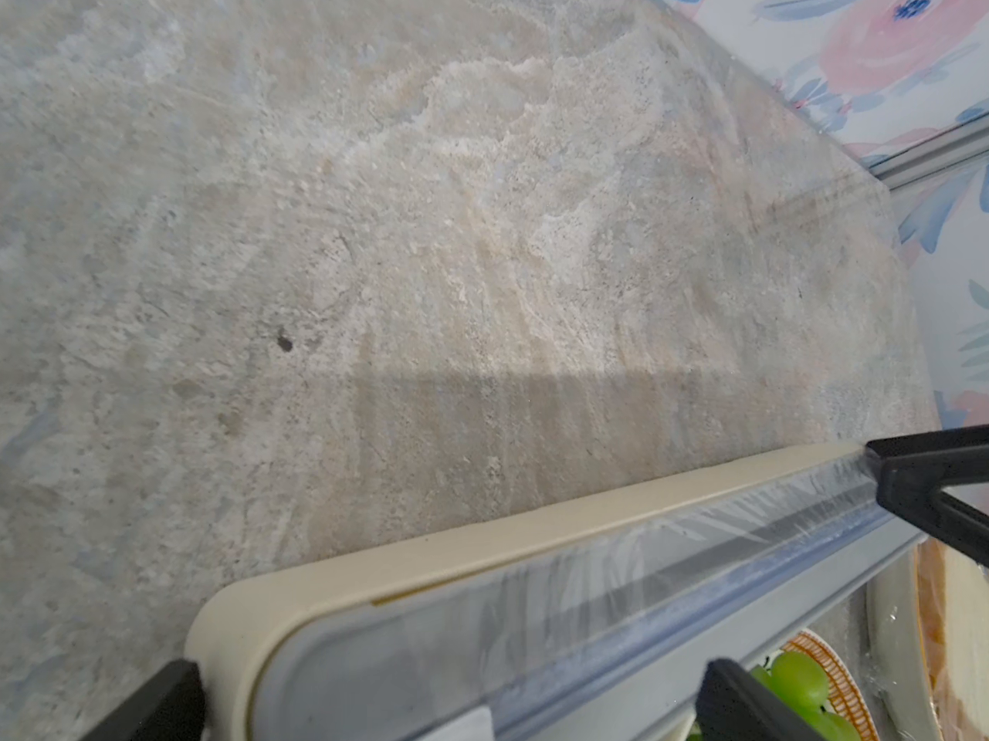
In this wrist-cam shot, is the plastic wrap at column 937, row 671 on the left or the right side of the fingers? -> Right.
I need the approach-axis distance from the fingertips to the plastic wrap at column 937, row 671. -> 0.141 m.
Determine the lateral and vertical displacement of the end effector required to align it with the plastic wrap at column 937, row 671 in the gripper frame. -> 0.289 m to the right, then 0.195 m down.
